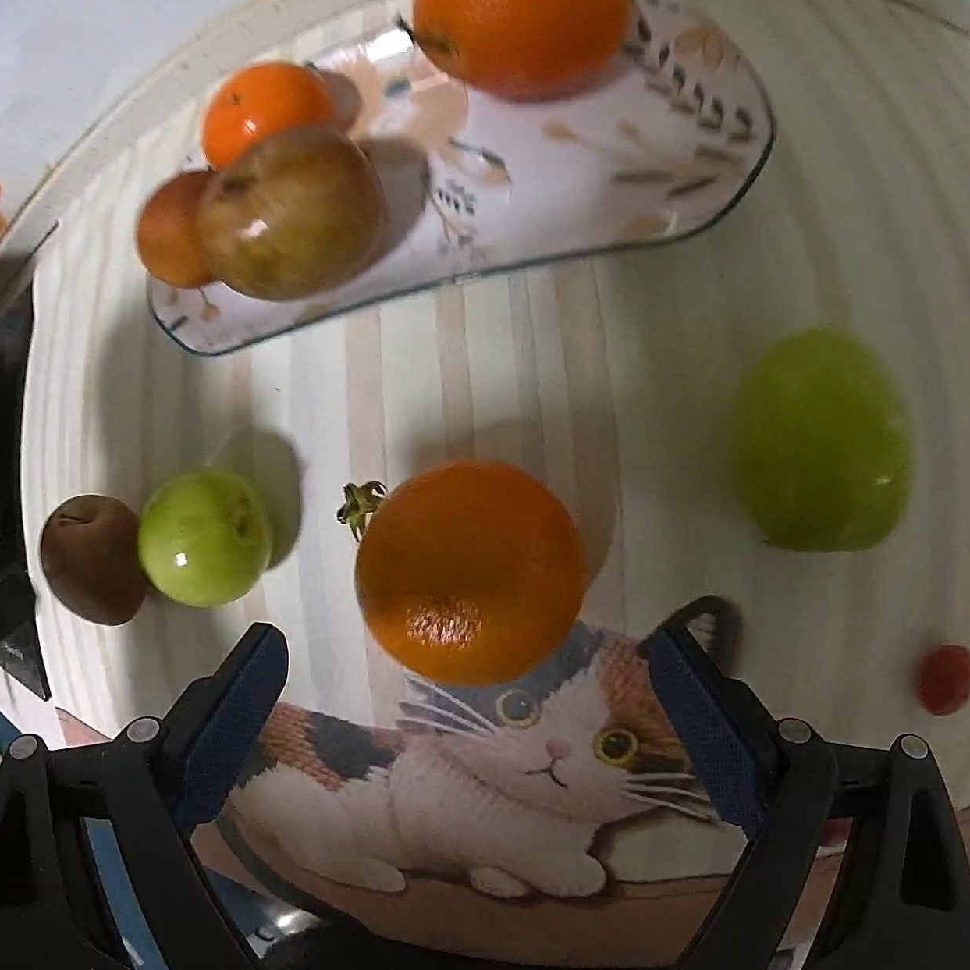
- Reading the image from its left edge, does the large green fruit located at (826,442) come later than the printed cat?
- yes
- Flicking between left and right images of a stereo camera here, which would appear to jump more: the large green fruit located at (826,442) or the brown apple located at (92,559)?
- the large green fruit
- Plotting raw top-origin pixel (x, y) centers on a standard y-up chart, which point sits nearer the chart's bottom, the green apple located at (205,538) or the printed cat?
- the green apple
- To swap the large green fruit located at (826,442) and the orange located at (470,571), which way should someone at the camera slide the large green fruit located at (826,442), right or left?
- left
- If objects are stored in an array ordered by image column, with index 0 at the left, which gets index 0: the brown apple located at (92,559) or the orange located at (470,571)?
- the brown apple
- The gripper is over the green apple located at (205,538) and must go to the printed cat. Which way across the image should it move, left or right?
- right
